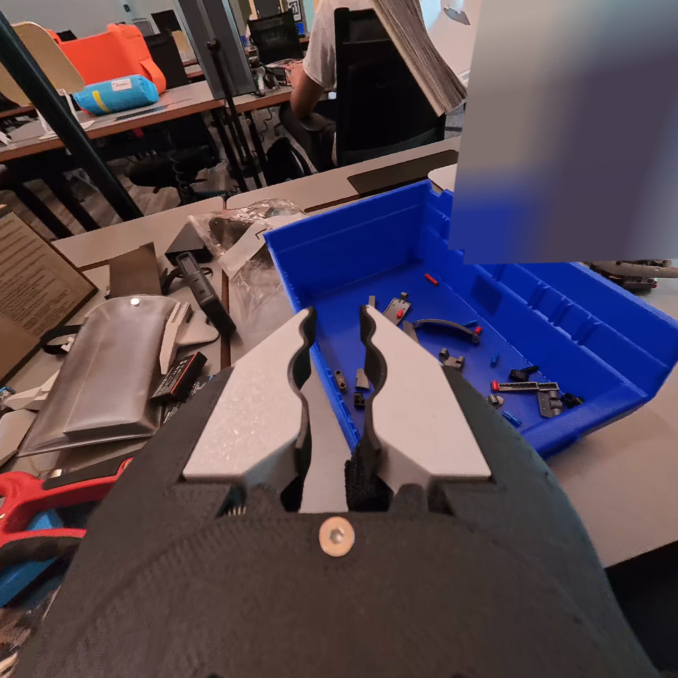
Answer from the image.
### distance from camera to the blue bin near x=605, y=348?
212 mm

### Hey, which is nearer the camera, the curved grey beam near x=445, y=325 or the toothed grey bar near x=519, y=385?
The toothed grey bar

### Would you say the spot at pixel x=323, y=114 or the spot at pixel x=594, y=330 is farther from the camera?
The spot at pixel x=323, y=114

